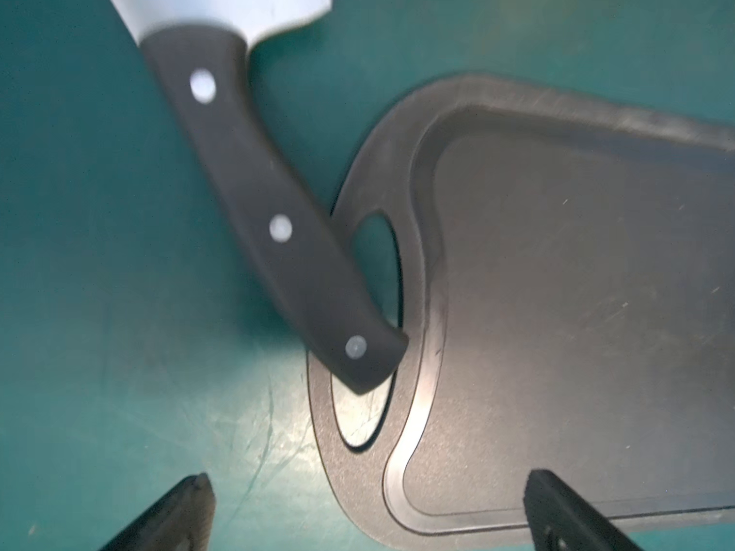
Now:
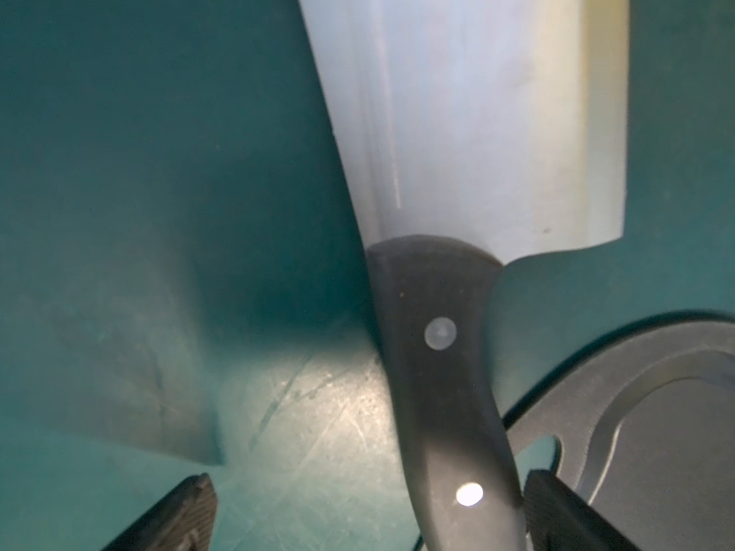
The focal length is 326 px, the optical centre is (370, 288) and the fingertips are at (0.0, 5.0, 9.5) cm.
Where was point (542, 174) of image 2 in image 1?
out of view
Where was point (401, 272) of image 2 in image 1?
[159, 44]
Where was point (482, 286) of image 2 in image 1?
[224, 45]
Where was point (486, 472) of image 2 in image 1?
[290, 203]
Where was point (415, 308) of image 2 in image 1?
[177, 70]
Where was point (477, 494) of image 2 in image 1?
[287, 226]
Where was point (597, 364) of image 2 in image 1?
[381, 131]
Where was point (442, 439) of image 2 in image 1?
[235, 177]
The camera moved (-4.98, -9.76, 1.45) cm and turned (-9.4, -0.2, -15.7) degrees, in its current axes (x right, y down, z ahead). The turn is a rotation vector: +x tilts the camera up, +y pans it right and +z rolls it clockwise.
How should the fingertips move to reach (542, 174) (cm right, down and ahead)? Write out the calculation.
Same point in image 1: out of view, so can't triangulate
Depth ≈ 8.2 cm
Right of the camera ≈ 4.3 cm
Down from the camera ≈ -2.7 cm
From the fingertips = (right, down, depth) - fingertips = (4.3, -2.7, 8.2) - (0.0, 5.0, 9.5) = (4.3, -7.7, -1.3) cm
Would closing now pinch that exact spot? no
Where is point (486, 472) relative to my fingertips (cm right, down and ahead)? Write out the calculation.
Same point in image 1: (290, 203)
Lens distortion: small
Without the rotation = (290, 203) rotated by (9.4, 0.2, 15.7) degrees = (321, 123)
Disparity in y = 123 - 472 = -349 px
Pixels from centre = 123 - 288 = -165 px
Depth = (focal length * move down - pixels from centre * move ahead) / disparity = (326 * (-9.76) - (-165) * 1.45) / (-349) = (-3181.76 - (-239.25)) / (-349) = -2942.51 / (-349) = 8.4 cm
Right of the camera ≈ 3.0 cm
Down from the camera ≈ 4.4 cm
From the fingertips = (right, down, depth) - fingertips = (3.0, 4.4, 8.4) - (0.0, 5.0, 9.5) = (3.0, -0.6, -1.1) cm
Would closing now pinch that exact spot? maybe
